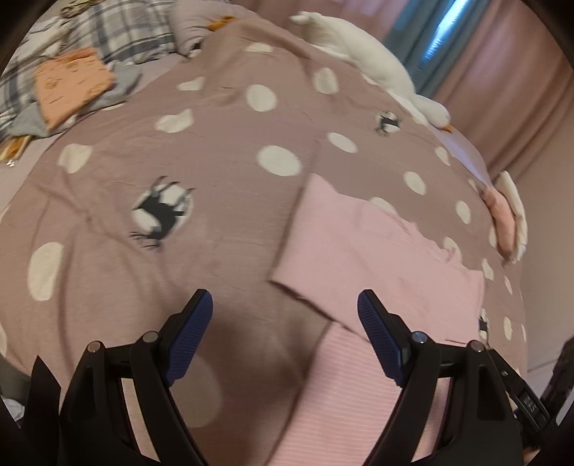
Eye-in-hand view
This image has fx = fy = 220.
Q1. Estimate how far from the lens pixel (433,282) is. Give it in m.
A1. Roughly 0.293 meters.

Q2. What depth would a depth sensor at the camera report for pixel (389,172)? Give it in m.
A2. Roughly 0.438 meters.

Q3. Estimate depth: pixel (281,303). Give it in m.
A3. Roughly 0.206 meters.

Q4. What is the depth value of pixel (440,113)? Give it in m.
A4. Roughly 0.716 meters.

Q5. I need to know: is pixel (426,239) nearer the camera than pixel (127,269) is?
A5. Nope.

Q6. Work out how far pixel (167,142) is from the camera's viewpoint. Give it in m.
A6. Roughly 0.272 meters.

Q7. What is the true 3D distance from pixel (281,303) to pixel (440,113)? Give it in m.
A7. Roughly 1.074 meters.

